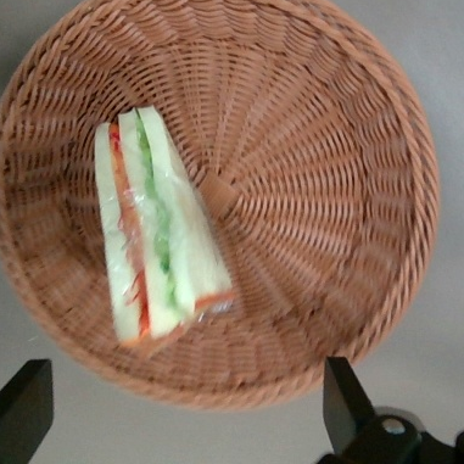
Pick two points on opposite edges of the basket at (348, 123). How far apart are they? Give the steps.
True span ≈ 28.9 cm
Edge pixels: (19, 296), (404, 76)
Span in the image = √((404 − 19)² + (296 − 76)²) = 443 px
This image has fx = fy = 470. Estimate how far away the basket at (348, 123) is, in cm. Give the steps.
Distance from the camera = focal length × true span ÷ span in the image = 470 × 28.9 ÷ 443 = 30.7 cm
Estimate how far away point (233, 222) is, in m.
0.344
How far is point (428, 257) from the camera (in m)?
0.301
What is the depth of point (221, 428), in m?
0.401
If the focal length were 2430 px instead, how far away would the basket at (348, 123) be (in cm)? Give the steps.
Distance from the camera = focal length × true span ÷ span in the image = 2430 × 28.9 ÷ 443 = 158.5 cm
